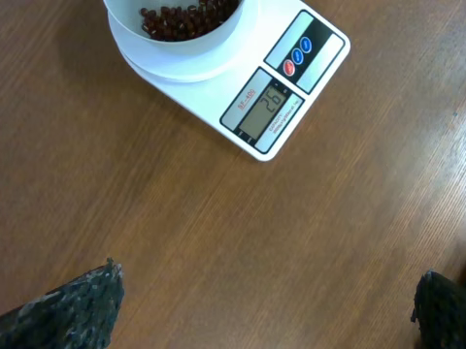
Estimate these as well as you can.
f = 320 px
> What's the along-axis gap between the gripper tips and the scale at (283, 92)? Tell me briefly.
Around 24.1cm to go.
> what's the in-plane offset to the scale at (283, 92) from the tool tip's line
Tell me briefly.
0.9cm to the right and 0.9cm up.
